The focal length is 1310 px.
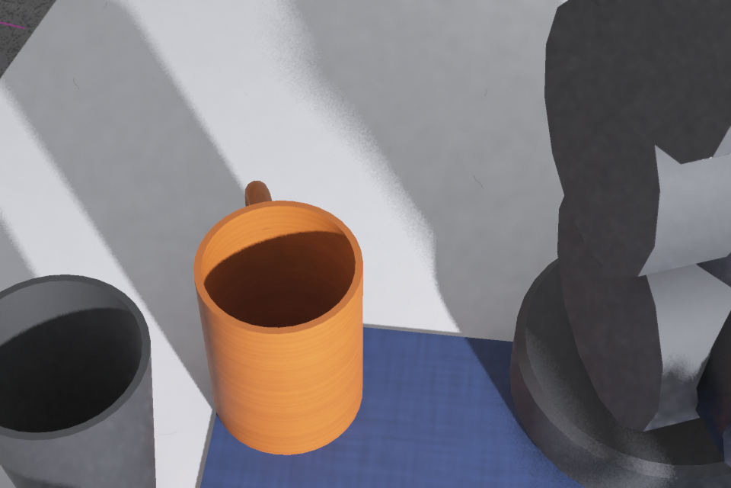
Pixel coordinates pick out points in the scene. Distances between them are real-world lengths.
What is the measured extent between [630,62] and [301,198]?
284 mm

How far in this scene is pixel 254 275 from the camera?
1.856 ft

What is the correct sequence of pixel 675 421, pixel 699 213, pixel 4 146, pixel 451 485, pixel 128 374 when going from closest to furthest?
1. pixel 699 213
2. pixel 675 421
3. pixel 128 374
4. pixel 451 485
5. pixel 4 146

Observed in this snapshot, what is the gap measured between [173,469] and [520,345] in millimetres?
158

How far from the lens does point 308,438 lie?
1.831 ft

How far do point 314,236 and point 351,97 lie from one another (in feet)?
0.58

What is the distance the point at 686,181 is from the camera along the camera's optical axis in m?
0.40

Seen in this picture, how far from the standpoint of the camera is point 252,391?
1.738ft

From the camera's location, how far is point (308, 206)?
53.5 centimetres

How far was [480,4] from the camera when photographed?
2.466 ft

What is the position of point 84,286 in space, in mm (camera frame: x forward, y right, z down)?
(493, -105, 16)

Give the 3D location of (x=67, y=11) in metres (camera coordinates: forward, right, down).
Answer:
(0.747, -0.170, -0.132)

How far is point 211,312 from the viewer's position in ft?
1.65

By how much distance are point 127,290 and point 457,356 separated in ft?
0.52

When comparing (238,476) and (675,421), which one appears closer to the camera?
(675,421)

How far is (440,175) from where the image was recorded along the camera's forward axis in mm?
669

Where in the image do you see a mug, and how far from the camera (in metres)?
(279, 288), 0.578 metres

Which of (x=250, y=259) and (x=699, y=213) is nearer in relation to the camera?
(x=699, y=213)
